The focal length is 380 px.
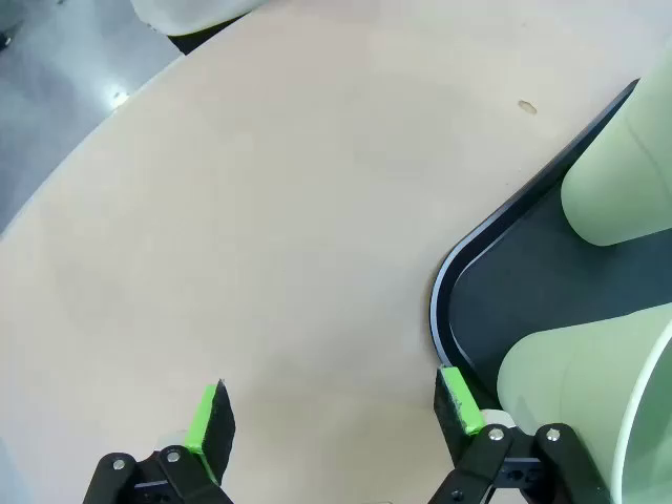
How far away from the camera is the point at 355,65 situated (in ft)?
0.919

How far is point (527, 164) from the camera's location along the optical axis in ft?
0.814

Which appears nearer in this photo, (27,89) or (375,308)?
(375,308)

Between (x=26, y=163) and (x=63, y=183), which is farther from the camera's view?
(x=26, y=163)

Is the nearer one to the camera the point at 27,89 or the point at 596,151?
the point at 596,151

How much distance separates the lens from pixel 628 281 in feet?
0.721

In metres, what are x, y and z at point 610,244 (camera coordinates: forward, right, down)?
(0.213, 0.190, -0.008)

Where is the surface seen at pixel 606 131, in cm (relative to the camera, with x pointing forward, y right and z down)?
(16.5, 15.1, -6.9)

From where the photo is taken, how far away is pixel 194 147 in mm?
284

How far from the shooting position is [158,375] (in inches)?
10.00

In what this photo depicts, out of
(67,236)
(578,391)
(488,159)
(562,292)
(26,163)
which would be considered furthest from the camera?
(26,163)

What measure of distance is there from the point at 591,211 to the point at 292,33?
27.6 centimetres

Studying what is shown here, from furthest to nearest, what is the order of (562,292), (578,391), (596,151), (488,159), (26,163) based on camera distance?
(26,163)
(488,159)
(562,292)
(596,151)
(578,391)

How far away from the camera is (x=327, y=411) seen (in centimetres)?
23.6

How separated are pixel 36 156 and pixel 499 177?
6.561 ft

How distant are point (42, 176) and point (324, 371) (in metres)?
1.823

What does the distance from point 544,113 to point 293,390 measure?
10.92 inches

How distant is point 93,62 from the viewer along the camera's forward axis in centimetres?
147.7

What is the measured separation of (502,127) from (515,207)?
0.226 ft

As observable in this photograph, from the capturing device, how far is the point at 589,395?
0.319 ft

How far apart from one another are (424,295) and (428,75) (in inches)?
6.73

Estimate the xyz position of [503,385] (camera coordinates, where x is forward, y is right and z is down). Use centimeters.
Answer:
(20.1, 10.0, 7.6)

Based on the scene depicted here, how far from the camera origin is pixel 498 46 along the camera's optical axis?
269mm
